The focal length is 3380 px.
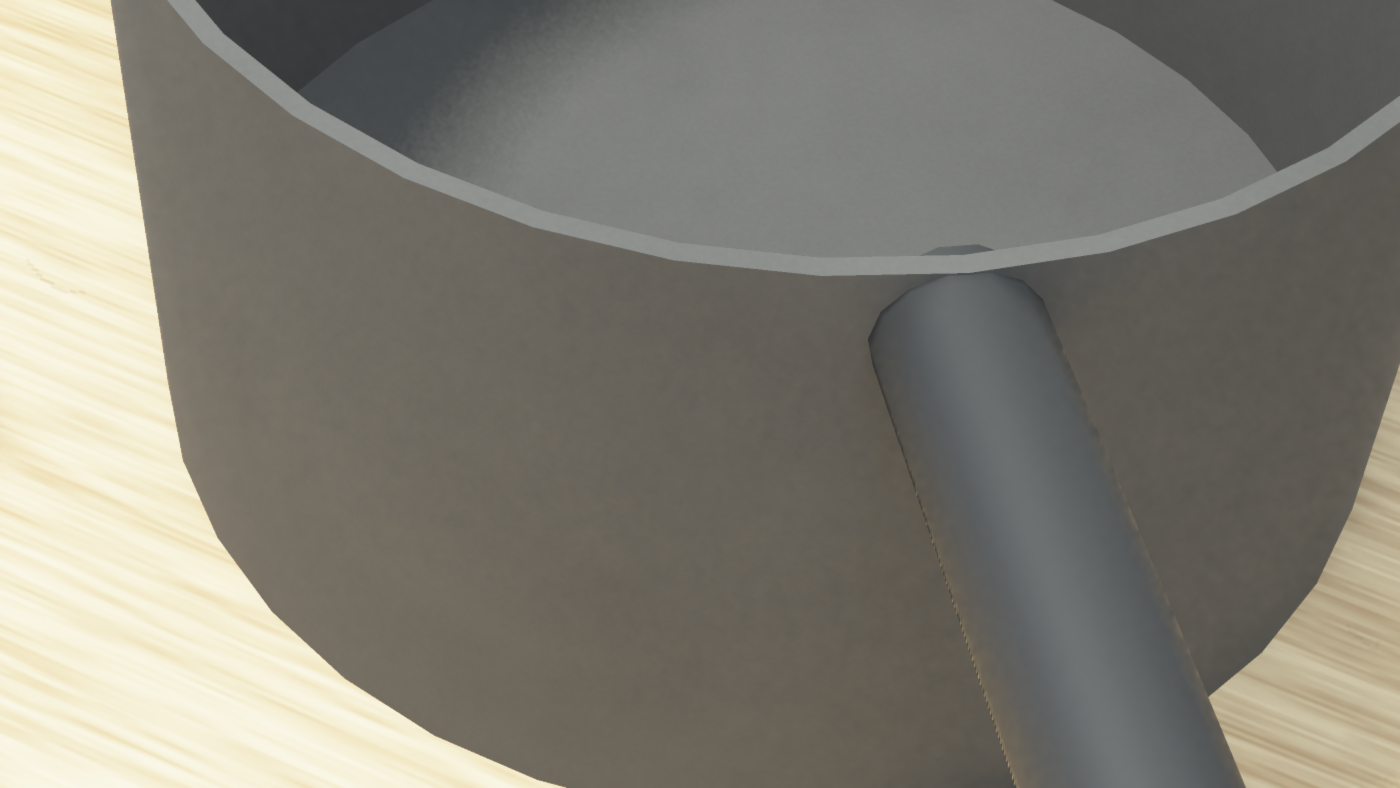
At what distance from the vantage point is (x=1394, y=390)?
54.6 cm

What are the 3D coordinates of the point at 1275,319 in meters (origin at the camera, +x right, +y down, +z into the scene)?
(0.073, -0.009, 0.431)

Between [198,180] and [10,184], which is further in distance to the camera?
[10,184]

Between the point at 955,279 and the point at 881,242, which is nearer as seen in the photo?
the point at 955,279

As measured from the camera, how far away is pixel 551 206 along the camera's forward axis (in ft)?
1.839

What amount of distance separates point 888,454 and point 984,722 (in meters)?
0.065

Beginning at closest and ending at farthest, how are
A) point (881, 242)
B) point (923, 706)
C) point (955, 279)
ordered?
point (955, 279) < point (923, 706) < point (881, 242)

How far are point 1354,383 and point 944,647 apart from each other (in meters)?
0.069

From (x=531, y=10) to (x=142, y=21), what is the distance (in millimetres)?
162

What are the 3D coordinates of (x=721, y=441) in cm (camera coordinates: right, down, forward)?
(0.3, 0.6, 42.1)

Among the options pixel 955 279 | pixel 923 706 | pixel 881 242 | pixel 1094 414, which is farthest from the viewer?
pixel 881 242

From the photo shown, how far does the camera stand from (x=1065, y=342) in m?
0.412

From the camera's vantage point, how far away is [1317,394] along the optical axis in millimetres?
457

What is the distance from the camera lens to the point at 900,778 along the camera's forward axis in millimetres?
478

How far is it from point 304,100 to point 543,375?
0.045 m

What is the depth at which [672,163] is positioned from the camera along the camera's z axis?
56.8 centimetres

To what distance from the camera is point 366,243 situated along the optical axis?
0.419m

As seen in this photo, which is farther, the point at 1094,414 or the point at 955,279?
the point at 1094,414

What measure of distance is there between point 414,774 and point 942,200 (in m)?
0.143

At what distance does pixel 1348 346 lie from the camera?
1.491 ft

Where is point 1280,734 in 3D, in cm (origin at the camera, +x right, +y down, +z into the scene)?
(8.5, 5.0, 49.8)

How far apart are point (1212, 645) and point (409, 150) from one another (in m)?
0.165

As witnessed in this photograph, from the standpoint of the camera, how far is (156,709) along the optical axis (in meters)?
0.493
